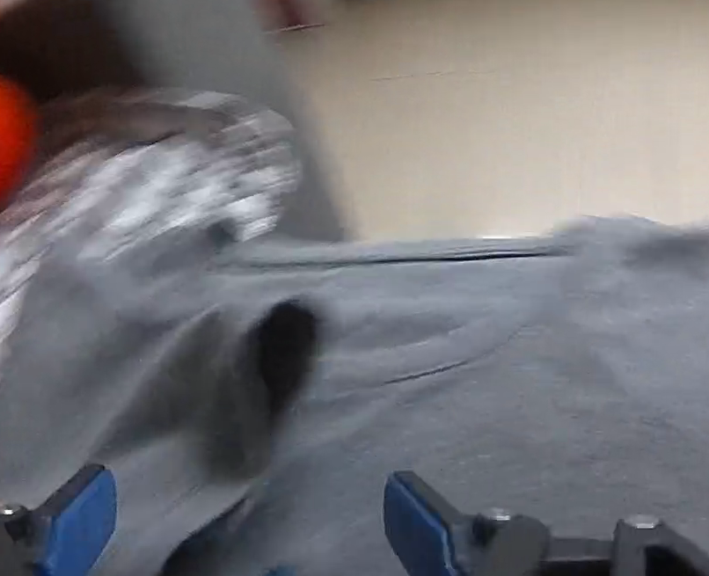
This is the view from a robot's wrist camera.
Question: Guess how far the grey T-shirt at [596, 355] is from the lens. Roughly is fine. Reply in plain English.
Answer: Judging by eye, the grey T-shirt at [596, 355] is 21 cm from the camera.

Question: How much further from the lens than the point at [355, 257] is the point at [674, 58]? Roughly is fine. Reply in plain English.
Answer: Seen from the camera, the point at [674, 58] lies further off than the point at [355, 257] by about 83 cm.

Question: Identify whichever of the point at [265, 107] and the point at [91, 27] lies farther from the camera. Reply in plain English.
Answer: Comparing the point at [91, 27] and the point at [265, 107], the more distant object is the point at [265, 107].

